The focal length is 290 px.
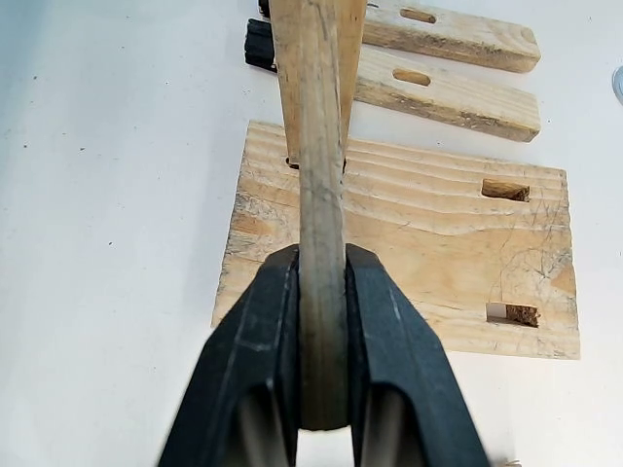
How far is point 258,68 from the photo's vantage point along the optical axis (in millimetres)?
234

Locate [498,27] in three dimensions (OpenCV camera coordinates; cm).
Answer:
(15.1, -18.1, 24.4)

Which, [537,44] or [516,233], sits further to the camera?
[537,44]

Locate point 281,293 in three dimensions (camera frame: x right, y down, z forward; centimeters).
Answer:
(-0.8, 1.1, 6.5)

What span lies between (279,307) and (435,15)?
0.939 ft

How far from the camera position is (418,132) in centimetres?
23.2

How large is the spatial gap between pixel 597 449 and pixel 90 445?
32.9 cm

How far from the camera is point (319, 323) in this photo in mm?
68

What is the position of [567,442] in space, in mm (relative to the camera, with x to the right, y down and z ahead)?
(170, 135, 197)

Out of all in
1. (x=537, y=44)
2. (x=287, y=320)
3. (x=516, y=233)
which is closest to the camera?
(x=287, y=320)

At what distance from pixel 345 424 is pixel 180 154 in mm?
208

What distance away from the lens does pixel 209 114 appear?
221mm

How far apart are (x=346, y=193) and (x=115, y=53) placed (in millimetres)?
212

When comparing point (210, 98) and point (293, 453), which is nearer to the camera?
point (293, 453)

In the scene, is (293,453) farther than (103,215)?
No

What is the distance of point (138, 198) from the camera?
20.3 centimetres

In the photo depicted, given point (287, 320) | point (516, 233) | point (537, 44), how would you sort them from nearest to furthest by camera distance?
point (287, 320)
point (516, 233)
point (537, 44)

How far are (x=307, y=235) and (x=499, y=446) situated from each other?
0.702ft

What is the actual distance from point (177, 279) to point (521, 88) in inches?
12.51

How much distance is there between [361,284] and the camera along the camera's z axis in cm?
6.7

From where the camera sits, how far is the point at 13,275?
0.185 meters

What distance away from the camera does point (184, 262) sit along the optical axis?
0.644 feet

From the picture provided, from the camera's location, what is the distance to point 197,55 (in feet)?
0.760
